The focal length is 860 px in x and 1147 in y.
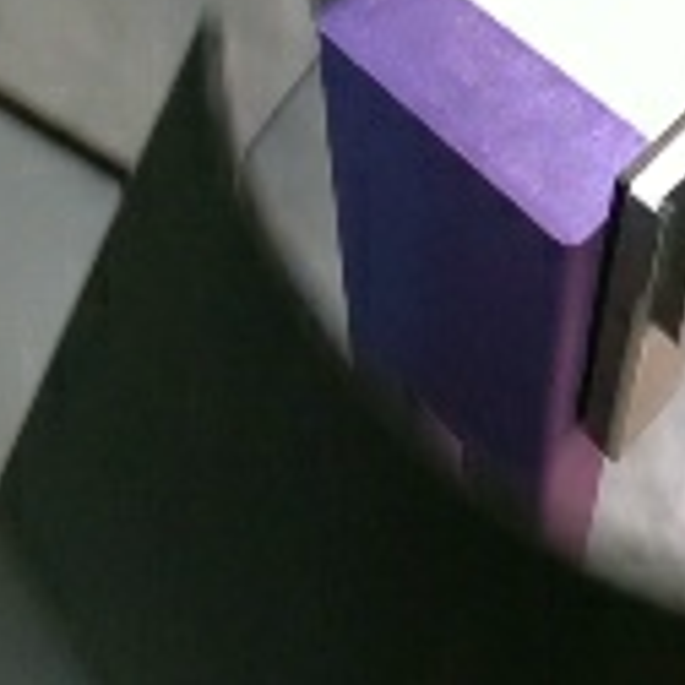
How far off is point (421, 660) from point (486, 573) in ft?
0.039

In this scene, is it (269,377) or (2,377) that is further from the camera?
(2,377)

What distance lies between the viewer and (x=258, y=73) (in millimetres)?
540

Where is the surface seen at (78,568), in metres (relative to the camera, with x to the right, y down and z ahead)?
(-0.043, 0.028, 0.144)

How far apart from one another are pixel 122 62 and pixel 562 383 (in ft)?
1.246

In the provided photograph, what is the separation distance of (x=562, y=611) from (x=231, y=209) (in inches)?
2.85

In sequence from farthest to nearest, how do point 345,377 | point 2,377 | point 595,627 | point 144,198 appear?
point 2,377 → point 144,198 → point 345,377 → point 595,627

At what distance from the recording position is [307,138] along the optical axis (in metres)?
0.530

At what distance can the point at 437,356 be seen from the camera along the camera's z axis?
0.448 ft

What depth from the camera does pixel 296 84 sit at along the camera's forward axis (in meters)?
0.568

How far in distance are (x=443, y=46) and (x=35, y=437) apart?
0.290ft

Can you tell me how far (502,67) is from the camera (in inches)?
4.83

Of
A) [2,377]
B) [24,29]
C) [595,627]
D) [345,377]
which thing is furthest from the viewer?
[24,29]

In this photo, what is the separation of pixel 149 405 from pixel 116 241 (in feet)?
0.082

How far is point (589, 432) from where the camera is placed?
124 millimetres

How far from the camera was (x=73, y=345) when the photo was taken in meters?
0.156

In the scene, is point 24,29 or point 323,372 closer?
point 323,372

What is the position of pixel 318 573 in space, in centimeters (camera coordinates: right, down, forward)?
(-0.3, 2.4, 11.5)

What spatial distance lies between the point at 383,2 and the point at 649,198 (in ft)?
0.166

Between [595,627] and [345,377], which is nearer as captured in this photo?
[595,627]

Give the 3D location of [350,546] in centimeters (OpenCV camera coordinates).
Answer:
(0.1, 2.0, 11.3)

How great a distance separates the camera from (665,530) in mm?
341

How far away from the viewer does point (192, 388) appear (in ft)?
0.447
